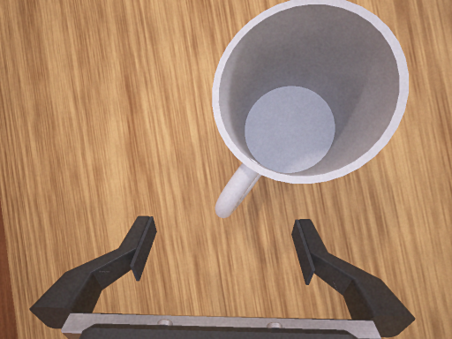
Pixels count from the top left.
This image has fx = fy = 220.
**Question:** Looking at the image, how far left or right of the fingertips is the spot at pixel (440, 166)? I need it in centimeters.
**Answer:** Right 15.3 cm.

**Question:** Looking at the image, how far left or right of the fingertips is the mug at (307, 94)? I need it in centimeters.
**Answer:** Right 6.3 cm.

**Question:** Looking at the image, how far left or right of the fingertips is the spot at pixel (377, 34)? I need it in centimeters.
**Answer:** Right 5.9 cm.

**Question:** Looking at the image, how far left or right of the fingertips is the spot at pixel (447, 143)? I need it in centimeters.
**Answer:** Right 15.6 cm.

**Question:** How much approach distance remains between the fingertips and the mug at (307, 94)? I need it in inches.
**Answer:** 3.8 in.

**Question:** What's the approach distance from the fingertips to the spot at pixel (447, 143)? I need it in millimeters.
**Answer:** 62 mm.

